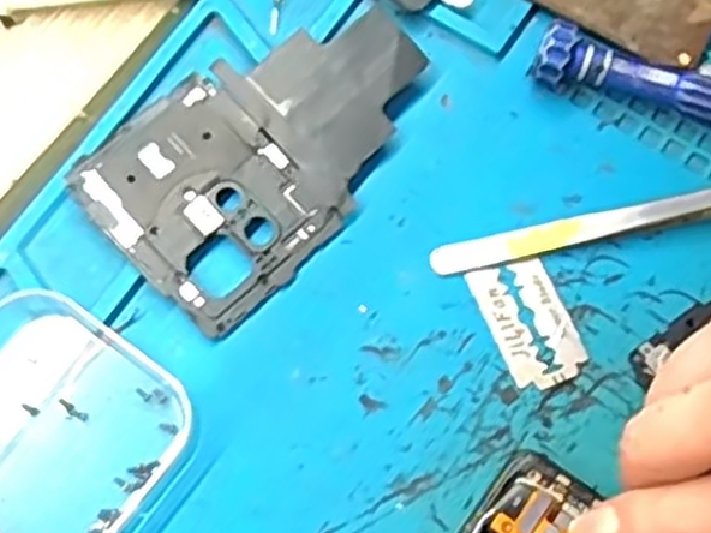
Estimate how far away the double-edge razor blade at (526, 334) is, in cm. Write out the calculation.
Endpoints: (503, 266), (560, 387)
Physical size ~ 3.8 cm
Size in pixels = sqrt((560 - 503)**2 + (387 - 266)**2) = 134 px
Focal length ~ 900 px
Distance = focal length * physical size / size in pixels = 900 * 3.8 / 134 = 25.5 cm
